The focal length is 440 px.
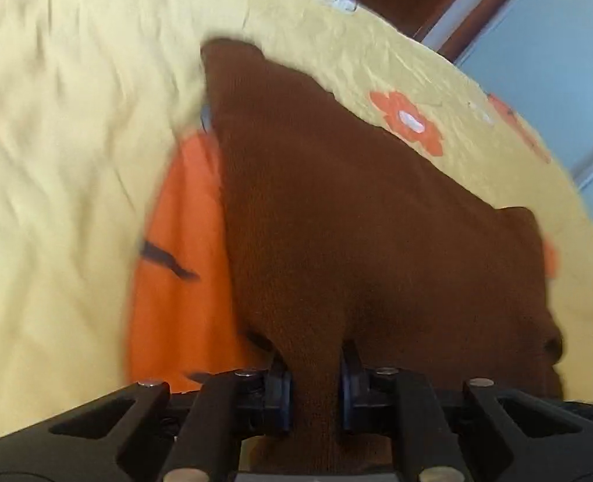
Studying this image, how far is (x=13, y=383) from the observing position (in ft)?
0.394

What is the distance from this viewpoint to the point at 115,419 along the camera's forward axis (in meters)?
0.081

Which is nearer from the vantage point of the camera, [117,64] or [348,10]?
[117,64]

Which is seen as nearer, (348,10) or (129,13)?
(129,13)

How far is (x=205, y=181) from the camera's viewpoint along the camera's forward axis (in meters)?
0.220

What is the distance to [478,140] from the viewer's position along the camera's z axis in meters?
0.507

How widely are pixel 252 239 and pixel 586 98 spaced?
116.0 centimetres

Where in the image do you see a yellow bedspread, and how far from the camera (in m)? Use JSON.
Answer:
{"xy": [1, 162], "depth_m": 0.162}

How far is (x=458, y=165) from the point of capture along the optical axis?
0.415 meters

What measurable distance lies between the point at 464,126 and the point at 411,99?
9.4 centimetres

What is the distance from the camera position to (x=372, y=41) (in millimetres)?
533

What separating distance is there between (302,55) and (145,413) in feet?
1.249

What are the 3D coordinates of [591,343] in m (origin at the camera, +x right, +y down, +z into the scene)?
(0.288, 0.100, 0.348)

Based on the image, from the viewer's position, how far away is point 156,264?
0.176 meters

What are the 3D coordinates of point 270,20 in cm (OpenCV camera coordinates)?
(-2.9, -22.8, 41.1)

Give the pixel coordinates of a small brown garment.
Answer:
[355, 220]

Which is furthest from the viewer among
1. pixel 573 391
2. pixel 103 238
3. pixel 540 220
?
pixel 540 220

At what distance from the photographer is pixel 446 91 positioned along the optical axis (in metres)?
0.569

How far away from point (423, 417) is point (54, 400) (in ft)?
0.392
